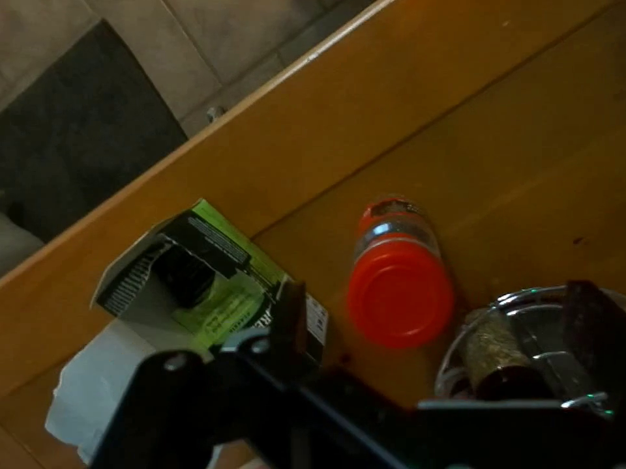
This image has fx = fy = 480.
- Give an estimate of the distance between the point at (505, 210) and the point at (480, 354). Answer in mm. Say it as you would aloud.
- one hundred four millimetres
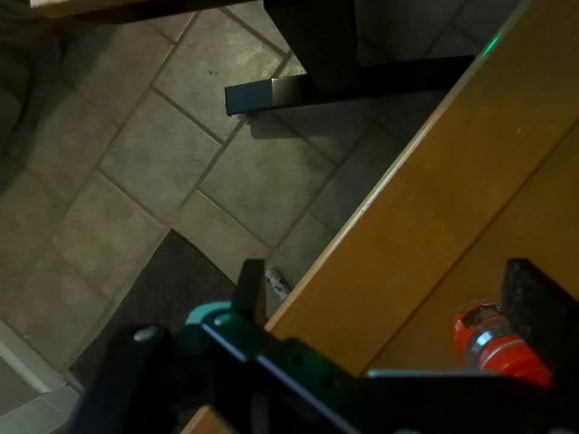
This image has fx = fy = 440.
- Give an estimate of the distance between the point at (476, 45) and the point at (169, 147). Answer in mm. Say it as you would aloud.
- one thousand fifty millimetres
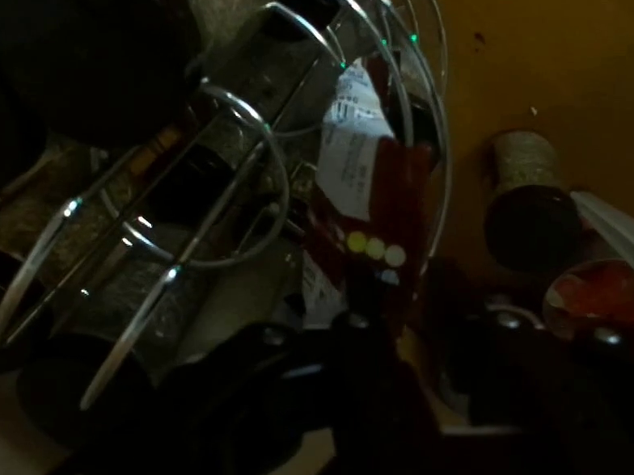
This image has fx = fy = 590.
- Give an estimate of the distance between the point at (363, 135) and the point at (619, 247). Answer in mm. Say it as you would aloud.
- two hundred four millimetres
